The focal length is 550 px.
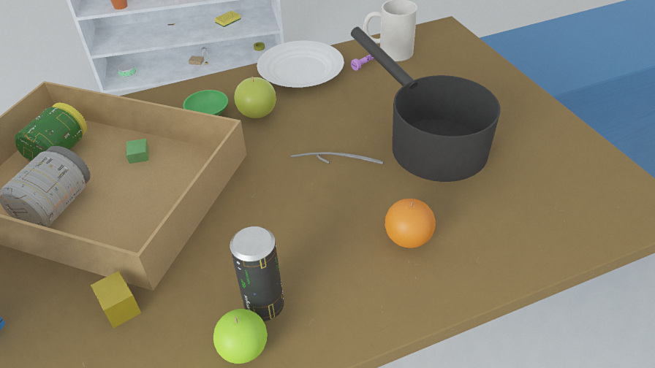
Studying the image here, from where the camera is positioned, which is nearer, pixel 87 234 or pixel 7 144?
pixel 87 234

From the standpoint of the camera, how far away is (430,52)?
1.188 meters

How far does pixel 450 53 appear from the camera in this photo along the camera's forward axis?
3.884 feet

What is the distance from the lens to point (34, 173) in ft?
2.674

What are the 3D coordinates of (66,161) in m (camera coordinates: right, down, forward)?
(-0.398, -0.034, 0.846)

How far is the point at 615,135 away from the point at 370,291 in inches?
49.29

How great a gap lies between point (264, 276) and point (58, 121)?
515 millimetres

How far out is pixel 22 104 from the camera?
0.974m

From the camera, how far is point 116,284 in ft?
2.362

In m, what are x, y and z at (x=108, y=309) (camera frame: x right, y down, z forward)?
(-0.275, 0.158, 0.696)

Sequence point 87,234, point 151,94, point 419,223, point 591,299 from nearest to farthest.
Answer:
point 419,223
point 87,234
point 151,94
point 591,299

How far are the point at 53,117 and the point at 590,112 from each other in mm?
1335

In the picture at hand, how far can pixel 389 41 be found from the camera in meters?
1.144

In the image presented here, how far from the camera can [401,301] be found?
73.8cm

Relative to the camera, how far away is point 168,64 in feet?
9.128

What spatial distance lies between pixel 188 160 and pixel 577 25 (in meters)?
1.317

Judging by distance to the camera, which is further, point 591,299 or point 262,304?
point 591,299
